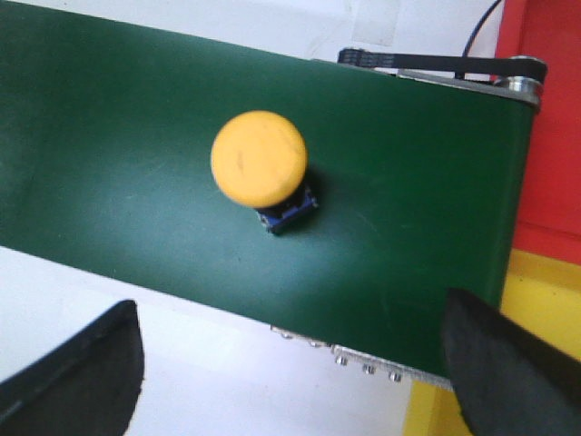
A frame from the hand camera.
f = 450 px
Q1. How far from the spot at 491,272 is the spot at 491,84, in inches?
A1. 4.1 inches

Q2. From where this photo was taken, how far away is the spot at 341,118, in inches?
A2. 9.8 inches

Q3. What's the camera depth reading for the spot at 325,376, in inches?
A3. 11.6 inches

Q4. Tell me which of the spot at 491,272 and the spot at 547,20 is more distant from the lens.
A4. the spot at 547,20

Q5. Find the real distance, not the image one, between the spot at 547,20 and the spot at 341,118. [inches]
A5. 7.5 inches

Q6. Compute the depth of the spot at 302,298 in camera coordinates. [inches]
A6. 9.2 inches

